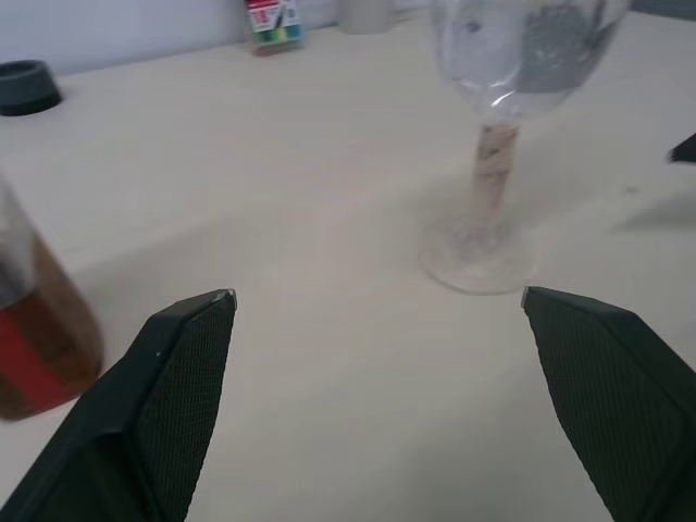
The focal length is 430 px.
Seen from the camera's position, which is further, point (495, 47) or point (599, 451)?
point (495, 47)

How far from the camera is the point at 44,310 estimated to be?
16.2 cm

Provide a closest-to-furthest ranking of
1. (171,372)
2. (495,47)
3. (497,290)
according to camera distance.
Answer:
(171,372), (495,47), (497,290)

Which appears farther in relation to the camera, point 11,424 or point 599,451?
point 11,424

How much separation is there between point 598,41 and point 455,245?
4.78 inches

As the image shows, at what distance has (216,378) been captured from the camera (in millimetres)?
87

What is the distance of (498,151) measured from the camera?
0.20 meters

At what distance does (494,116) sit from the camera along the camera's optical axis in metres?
0.18

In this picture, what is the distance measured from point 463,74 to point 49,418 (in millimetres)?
225

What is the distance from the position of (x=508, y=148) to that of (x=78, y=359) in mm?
212

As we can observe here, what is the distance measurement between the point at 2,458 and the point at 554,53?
263mm

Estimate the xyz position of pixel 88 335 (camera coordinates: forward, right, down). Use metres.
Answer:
(0.194, -0.119, 0.033)

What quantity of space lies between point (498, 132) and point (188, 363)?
0.17m

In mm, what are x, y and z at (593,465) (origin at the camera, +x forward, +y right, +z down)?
(75, 43, 36)

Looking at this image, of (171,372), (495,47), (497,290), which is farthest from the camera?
(497,290)

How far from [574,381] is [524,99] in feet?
0.42

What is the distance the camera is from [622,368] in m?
0.07

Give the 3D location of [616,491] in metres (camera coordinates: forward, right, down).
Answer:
(0.069, 0.043, 0.037)

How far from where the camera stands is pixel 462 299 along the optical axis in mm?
220

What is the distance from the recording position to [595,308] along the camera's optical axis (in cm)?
7.9

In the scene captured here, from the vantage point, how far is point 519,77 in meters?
0.16

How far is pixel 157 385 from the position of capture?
0.06m

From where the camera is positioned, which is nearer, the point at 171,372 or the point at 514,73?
the point at 171,372
